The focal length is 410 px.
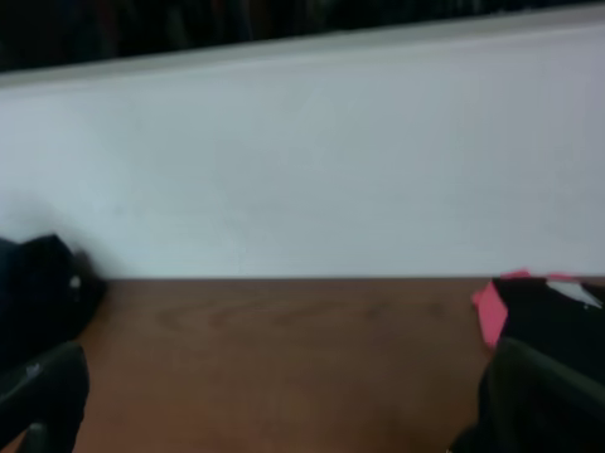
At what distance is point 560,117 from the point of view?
54.1 centimetres

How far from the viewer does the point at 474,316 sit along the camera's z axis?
1.978 feet

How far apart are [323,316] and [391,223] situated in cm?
18.0

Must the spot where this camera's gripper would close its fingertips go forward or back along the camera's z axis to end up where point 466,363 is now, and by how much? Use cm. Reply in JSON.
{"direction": "forward", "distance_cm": 43.9}

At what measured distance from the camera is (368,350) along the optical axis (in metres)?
0.57

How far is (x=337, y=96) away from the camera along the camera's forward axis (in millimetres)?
558

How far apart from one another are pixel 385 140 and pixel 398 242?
0.563 feet

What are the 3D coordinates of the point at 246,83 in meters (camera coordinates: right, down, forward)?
(-0.078, -0.198, 0.563)

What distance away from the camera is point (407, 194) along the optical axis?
619 mm

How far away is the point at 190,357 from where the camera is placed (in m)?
0.58

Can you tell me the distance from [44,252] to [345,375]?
20.10 inches

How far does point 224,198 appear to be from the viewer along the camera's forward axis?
2.152 ft

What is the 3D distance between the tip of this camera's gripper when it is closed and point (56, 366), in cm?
4.8

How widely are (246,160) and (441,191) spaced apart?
0.967ft

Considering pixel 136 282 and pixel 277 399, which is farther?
pixel 136 282

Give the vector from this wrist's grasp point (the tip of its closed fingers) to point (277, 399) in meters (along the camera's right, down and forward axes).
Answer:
(-0.027, 0.183, 0.418)

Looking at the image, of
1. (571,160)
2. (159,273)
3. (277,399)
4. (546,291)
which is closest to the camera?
(277,399)

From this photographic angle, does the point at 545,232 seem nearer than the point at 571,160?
No

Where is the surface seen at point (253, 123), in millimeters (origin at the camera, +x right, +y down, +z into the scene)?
(-71, -149, 591)

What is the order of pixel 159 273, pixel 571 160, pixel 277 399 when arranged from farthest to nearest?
1. pixel 159 273
2. pixel 571 160
3. pixel 277 399

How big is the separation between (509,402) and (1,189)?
2.776 feet

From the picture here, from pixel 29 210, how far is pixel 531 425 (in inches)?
32.78

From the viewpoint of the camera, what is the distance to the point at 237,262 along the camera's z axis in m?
0.72

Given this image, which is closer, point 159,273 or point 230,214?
point 230,214

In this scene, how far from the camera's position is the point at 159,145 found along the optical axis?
62.2 cm

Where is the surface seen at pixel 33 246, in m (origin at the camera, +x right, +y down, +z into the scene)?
(-0.430, 0.031, 0.632)

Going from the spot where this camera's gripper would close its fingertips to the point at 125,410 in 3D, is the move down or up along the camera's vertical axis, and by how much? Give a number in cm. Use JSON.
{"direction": "down", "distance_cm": 20.4}
